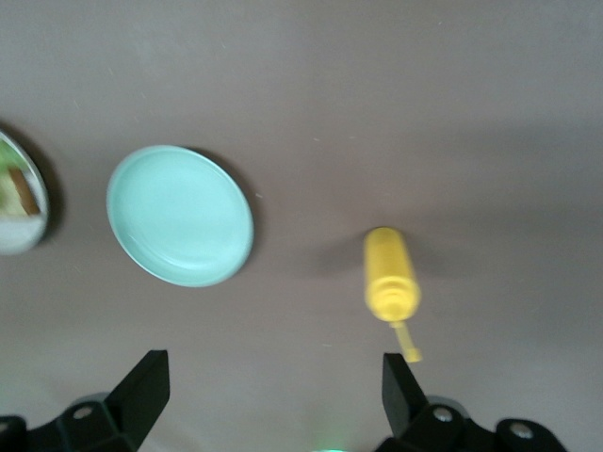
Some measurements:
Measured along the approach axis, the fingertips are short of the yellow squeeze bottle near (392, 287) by 179 millimetres.
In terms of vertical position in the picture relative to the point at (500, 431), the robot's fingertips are further up.
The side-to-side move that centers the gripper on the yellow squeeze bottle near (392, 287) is 96 millimetres right.
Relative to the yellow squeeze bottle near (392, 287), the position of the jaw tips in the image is lower.
